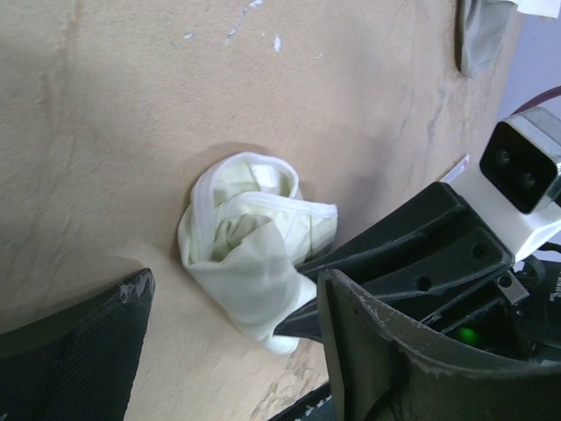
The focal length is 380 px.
What distance separates the spot at pixel x=521, y=226 from the camera? ~200 millimeters
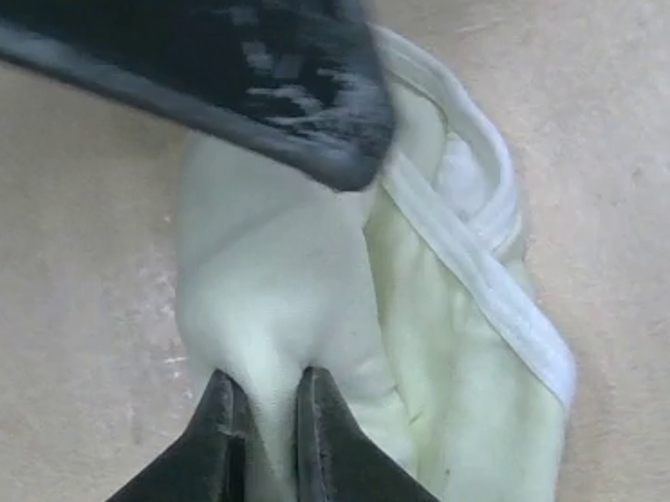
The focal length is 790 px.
What distance separates the spot at pixel x=365, y=165 from the camera? ~113 millimeters
